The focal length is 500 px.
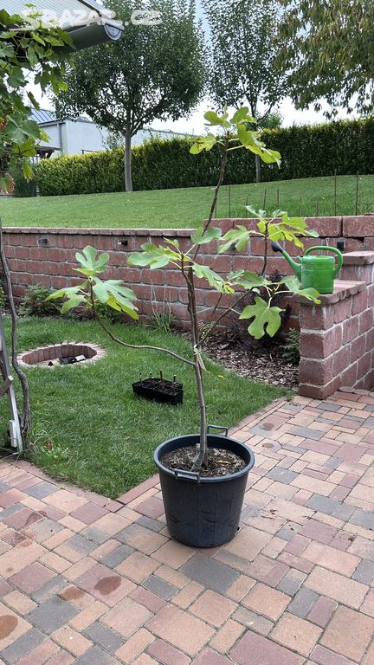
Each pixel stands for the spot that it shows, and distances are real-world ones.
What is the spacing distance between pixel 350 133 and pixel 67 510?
11.6 metres

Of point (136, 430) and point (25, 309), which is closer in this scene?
point (136, 430)

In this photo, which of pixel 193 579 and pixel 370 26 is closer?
pixel 193 579

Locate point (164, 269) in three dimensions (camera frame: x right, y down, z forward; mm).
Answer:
(-242, -663, 5277)

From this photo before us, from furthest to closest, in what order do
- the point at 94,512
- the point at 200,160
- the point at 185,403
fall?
the point at 200,160, the point at 185,403, the point at 94,512

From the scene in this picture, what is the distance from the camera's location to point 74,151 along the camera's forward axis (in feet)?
96.2

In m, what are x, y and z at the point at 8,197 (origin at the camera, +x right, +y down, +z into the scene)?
(-6.03, -4.54, 16.86)

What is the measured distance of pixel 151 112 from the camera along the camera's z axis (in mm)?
15062

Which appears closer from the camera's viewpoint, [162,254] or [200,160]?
[162,254]

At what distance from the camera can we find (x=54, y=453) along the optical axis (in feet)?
9.04

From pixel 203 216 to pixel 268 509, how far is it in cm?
518

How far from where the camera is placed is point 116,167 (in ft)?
50.2

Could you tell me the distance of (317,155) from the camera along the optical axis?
1205 cm

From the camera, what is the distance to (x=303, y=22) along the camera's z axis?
7.61 meters

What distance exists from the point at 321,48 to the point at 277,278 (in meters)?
4.58

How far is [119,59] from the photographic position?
13.6 meters

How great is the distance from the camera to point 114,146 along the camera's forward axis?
2436 cm

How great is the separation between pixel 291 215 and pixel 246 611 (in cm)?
468

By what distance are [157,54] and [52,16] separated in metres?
12.9

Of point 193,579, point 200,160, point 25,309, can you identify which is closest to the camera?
point 193,579

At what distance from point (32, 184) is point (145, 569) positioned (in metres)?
16.3

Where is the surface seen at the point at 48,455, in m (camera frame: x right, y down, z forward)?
(-0.76, 0.67, 2.74)

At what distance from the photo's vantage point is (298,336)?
436 cm
